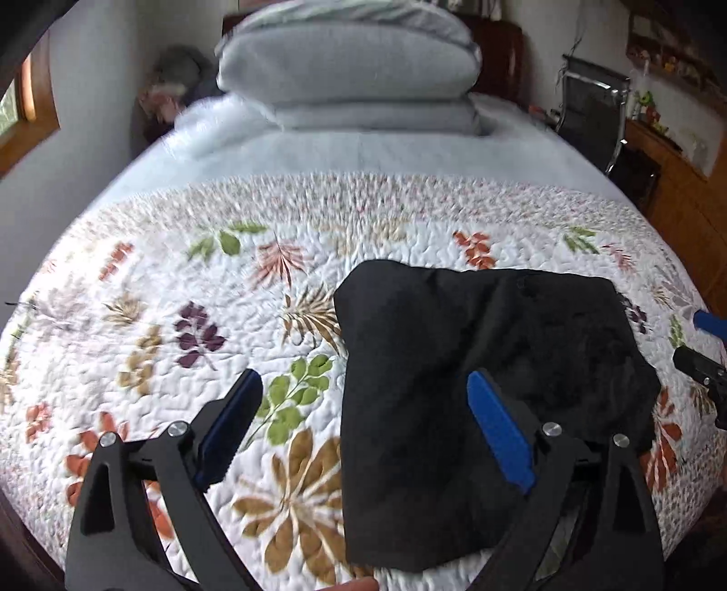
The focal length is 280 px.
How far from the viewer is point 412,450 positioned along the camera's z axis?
14.8cm

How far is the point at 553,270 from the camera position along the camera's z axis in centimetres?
34.8

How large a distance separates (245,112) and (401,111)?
49.2 cm

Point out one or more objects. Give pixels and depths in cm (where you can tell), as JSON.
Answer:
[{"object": "black chair", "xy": [590, 113]}, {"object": "black pants", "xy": [459, 377], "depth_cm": 18.4}, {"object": "wooden cabinet", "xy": [682, 191]}, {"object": "floral quilt", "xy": [191, 318], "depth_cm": 28.4}]

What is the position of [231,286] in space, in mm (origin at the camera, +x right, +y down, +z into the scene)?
(-170, -16, 324)

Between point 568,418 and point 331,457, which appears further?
point 331,457

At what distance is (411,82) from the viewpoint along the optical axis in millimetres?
561

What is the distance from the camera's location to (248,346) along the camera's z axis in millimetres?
271

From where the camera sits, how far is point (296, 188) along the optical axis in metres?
0.479

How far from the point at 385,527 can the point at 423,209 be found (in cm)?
44.6

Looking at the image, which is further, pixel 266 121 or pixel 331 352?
pixel 266 121

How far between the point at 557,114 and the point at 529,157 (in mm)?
1370

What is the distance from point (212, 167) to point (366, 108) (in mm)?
430

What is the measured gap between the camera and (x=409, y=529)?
0.386 ft

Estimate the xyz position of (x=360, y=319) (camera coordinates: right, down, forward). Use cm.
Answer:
(-0.4, 1.5, 20.5)

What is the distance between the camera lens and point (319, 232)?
15.97 inches

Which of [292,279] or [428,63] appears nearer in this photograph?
[292,279]

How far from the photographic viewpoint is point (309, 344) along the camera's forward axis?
27.8 centimetres
